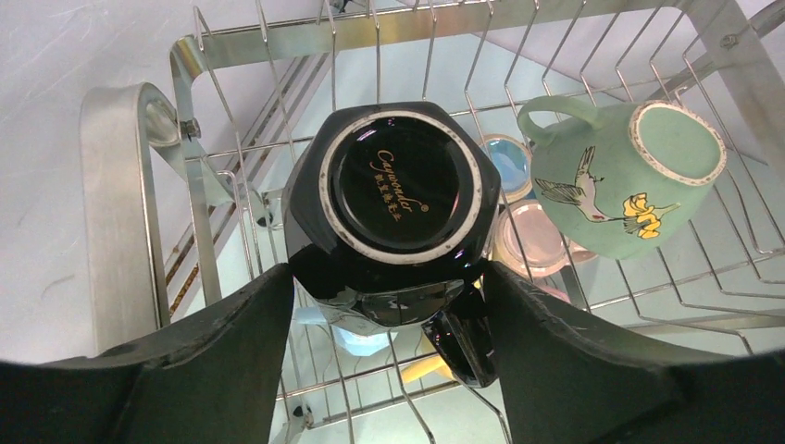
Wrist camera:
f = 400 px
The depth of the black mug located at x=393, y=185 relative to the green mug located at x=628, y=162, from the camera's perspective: closer.
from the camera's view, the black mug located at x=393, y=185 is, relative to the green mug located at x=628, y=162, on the left.
